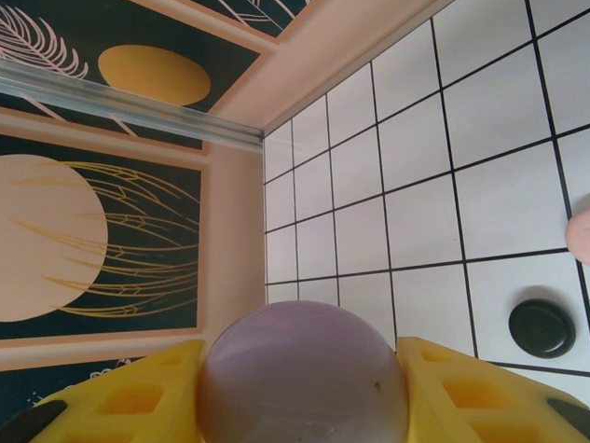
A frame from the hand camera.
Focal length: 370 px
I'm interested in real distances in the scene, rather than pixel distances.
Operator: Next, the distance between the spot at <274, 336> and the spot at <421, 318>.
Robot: 38 centimeters.
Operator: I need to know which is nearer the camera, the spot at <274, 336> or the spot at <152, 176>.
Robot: The spot at <274, 336>.
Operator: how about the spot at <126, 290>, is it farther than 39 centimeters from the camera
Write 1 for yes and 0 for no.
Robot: 1
